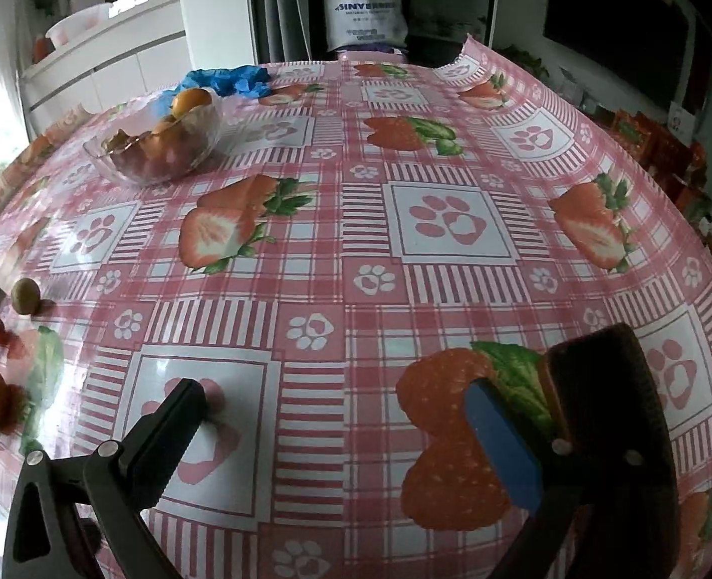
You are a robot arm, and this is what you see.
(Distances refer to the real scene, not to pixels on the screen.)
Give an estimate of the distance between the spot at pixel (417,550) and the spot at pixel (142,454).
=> Measured point to point, the spot at pixel (417,550) and the spot at pixel (142,454) are 96 mm apart.
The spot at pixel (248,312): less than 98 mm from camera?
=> No
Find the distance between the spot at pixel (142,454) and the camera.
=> The camera is separated from the spot at pixel (142,454) by 60 mm.
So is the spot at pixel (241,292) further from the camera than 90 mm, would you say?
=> Yes
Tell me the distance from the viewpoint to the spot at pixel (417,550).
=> The range from the camera to the spot at pixel (417,550) is 79 mm.
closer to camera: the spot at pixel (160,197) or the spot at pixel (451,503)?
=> Depth-wise, of the spot at pixel (160,197) and the spot at pixel (451,503), the nearer is the spot at pixel (451,503).
